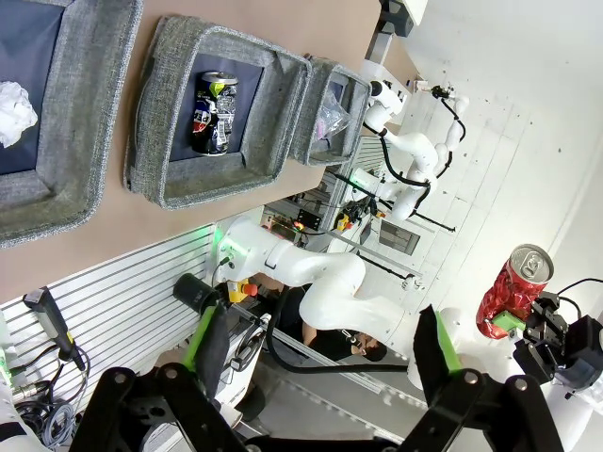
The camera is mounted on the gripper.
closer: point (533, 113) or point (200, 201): point (200, 201)
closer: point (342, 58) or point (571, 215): point (342, 58)
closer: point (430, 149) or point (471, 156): point (430, 149)
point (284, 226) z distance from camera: 2.22 metres
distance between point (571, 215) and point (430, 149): 2.29 metres
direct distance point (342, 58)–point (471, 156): 2.64 metres
